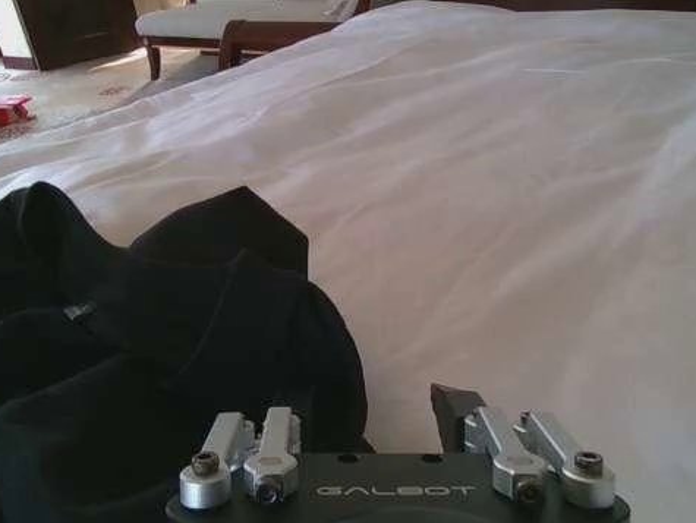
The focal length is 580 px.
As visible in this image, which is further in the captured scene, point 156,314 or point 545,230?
point 545,230

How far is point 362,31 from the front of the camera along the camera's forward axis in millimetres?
1046

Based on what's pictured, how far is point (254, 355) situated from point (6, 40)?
193.22 inches

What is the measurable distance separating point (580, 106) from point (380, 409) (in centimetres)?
44.6

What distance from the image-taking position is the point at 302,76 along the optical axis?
75.1cm

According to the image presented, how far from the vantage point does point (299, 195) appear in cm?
44.8

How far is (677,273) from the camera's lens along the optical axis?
31.5 cm

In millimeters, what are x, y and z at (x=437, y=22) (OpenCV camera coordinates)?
(156, -419, 1012)

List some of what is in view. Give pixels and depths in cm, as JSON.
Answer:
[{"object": "shirt", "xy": [107, 402], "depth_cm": 20.7}]

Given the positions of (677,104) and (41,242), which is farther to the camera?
(677,104)

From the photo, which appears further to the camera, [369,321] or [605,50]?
[605,50]

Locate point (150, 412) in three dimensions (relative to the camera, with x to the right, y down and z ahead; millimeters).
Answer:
(-74, 56, 212)

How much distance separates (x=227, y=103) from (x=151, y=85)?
3079 millimetres

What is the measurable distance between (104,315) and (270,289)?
8.3 cm

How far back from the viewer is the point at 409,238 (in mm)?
376

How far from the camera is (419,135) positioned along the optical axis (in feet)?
1.776

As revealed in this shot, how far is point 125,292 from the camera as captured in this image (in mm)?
252

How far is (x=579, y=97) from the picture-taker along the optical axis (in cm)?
59.7
